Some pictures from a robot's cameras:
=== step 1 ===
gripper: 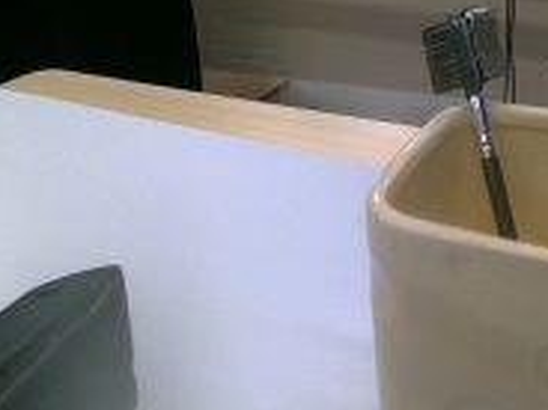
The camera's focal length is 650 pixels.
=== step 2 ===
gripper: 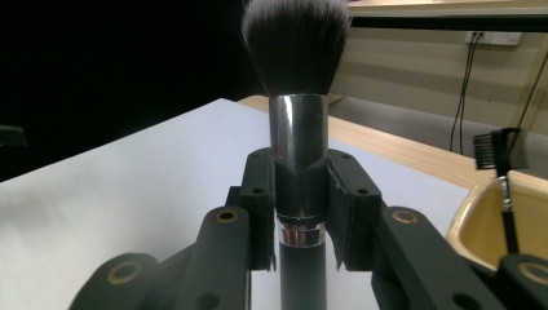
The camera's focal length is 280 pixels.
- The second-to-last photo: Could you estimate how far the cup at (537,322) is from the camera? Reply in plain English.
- Depth: 14.6 centimeters.
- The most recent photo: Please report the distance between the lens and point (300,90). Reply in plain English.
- Roughly 7.5 centimeters from the viewpoint.
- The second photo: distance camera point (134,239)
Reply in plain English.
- Somewhere near 31.0 centimeters.
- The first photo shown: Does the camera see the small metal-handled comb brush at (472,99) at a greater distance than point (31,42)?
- No.
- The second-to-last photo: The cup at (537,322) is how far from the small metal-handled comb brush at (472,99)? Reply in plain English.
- I get 8.8 centimeters.
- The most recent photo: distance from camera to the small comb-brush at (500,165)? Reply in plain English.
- I'd estimate 16.6 centimeters.
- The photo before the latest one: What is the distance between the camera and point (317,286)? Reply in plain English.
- Approximately 31.3 centimeters.
